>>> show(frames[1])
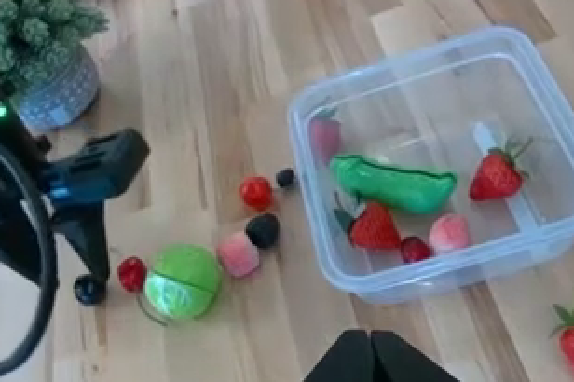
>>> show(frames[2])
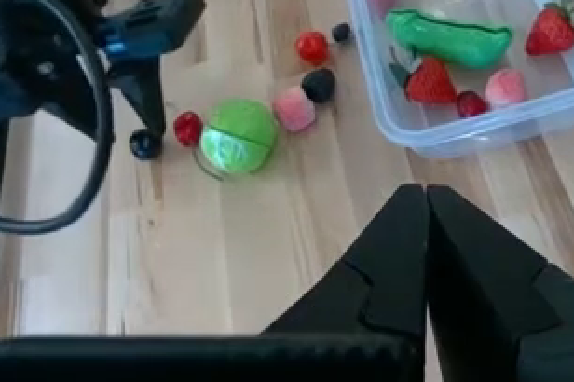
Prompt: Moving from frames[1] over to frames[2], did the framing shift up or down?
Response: Down.

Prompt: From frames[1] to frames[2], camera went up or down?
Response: Down.

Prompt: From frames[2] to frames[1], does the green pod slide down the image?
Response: Yes.

